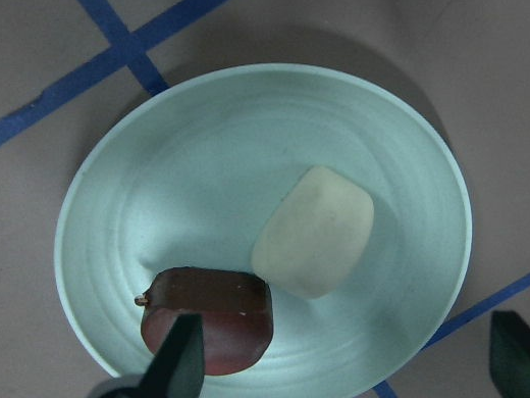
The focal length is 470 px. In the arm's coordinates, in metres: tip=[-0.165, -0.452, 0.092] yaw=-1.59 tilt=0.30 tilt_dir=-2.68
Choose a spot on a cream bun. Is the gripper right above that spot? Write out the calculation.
Cream bun: at (314, 233)
Going straight down, the gripper lands at: (308, 214)
Error right in the image ≈ 0.002 m
Error up in the image ≈ -0.008 m
Image right, in the arm's axes = (cos(yaw), sin(yaw)) = (cos(-1.59), sin(-1.59)) = (-0.019, -1.000)
Image up, in the arm's axes = (-sin(yaw), cos(yaw)) = (1.000, -0.019)
Move = error right × image right + error up × image up = 0.002 × (-0.019, -1.000) + (-0.008) × (1.000, -0.019) = (-0.008, -0.002) m
Goal = tip + move = (-0.165, -0.452) + (-0.008, -0.002) = (-0.173, -0.454) m
Length of the move = √((-0.008)² + (-0.002)²) = 0.008 m
Lined up (within 0.02 m)? 0.008 < 0.02, so yes
